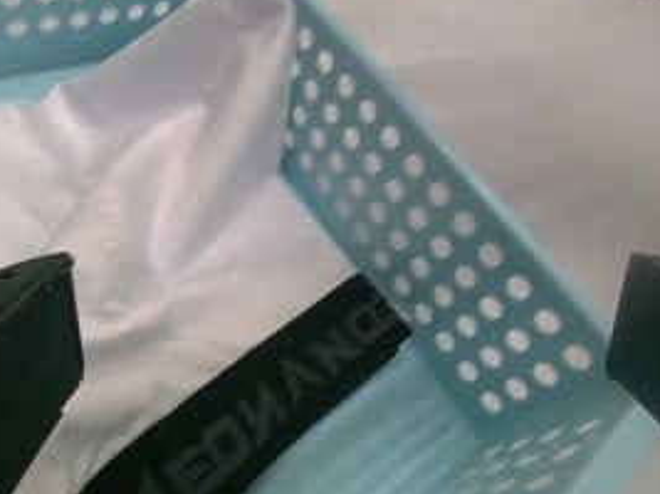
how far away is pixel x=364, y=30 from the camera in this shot 15.1 inches
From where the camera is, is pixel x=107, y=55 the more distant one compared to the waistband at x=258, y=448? yes
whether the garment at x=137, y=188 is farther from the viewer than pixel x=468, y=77 no
